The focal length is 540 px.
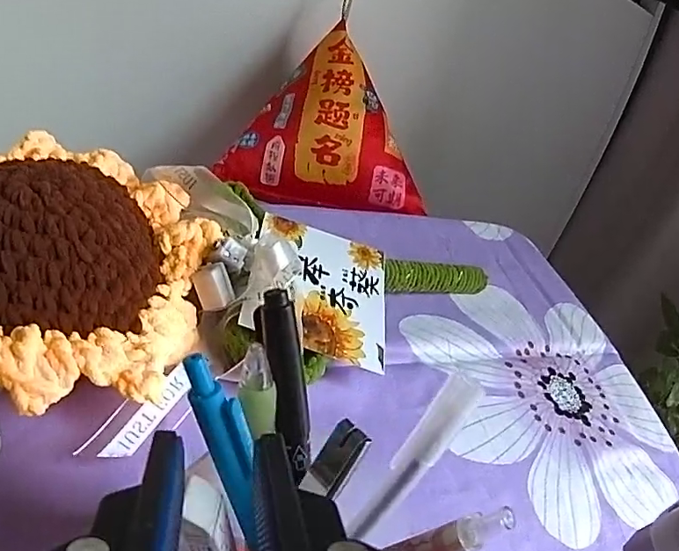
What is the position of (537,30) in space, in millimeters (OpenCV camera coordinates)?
(288, -336, 660)

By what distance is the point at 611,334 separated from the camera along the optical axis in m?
0.902

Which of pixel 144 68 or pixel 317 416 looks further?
pixel 144 68

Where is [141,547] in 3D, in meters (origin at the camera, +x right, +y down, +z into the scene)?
(-0.030, 0.043, 0.072)

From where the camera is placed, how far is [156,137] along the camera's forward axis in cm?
57.7

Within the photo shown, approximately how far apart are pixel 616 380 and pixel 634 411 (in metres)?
0.034

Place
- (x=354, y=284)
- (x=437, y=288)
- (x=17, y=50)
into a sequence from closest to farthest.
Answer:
1. (x=354, y=284)
2. (x=437, y=288)
3. (x=17, y=50)

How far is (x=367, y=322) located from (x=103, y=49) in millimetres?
398

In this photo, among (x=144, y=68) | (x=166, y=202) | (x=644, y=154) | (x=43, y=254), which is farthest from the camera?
(x=644, y=154)

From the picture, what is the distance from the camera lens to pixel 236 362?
0.909ft

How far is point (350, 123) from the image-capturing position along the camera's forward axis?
0.508 meters

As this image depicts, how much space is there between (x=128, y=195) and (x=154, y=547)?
0.836 feet

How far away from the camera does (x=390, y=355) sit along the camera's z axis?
35.1 centimetres

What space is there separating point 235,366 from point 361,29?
462 mm

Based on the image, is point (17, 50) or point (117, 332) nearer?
point (117, 332)

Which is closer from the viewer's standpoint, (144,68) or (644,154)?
(144,68)

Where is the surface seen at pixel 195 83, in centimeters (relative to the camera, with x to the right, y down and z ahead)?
(-15.0, -21.5, 55.3)

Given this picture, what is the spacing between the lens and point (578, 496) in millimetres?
309

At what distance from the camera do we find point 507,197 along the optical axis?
85.1 centimetres

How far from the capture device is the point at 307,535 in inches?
3.28

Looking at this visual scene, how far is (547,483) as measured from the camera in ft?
1.016

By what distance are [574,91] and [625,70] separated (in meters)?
0.124

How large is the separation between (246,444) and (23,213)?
0.170 m
